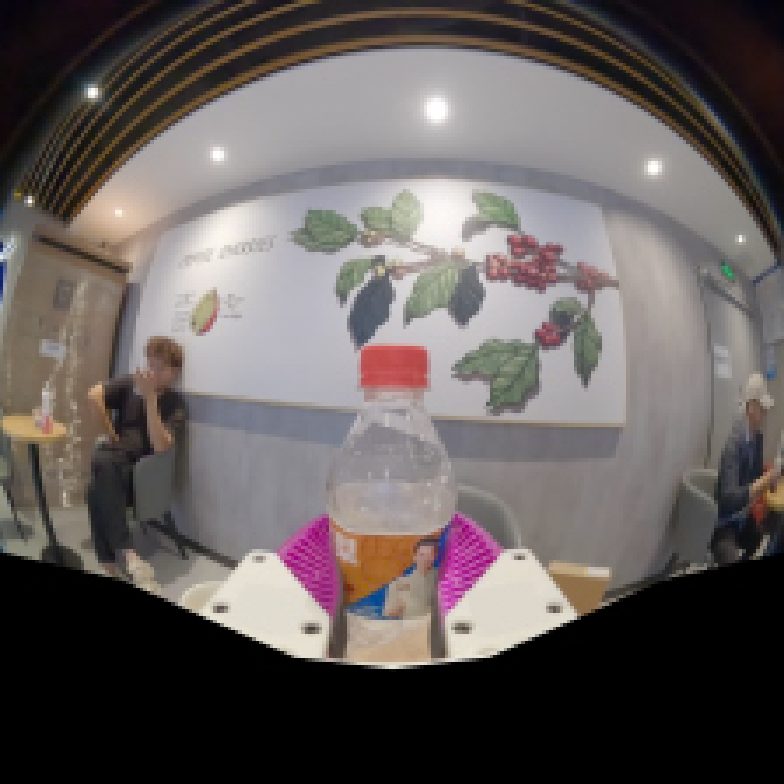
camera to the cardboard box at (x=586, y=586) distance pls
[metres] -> I'd say 0.272 meters.
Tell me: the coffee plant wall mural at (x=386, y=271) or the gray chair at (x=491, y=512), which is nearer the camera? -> The gray chair is in front.
